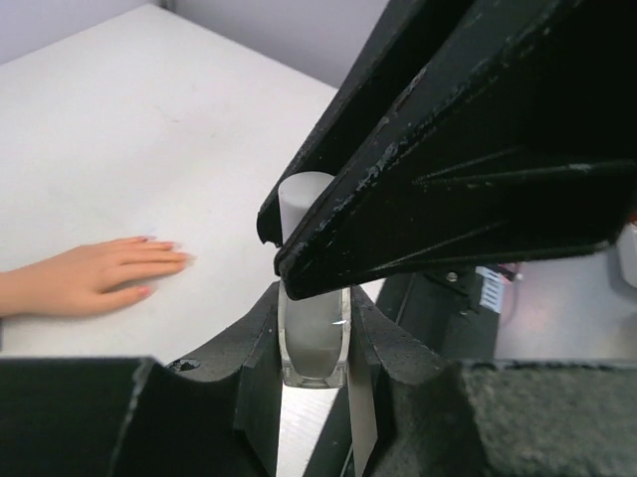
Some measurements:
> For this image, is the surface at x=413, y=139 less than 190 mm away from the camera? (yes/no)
Yes.
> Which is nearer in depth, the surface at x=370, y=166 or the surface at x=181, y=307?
The surface at x=370, y=166.
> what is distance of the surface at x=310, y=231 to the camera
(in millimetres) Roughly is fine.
About 91 mm.
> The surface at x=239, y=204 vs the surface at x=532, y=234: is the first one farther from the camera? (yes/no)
Yes.
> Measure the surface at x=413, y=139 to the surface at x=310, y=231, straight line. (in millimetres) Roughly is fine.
About 30 mm.
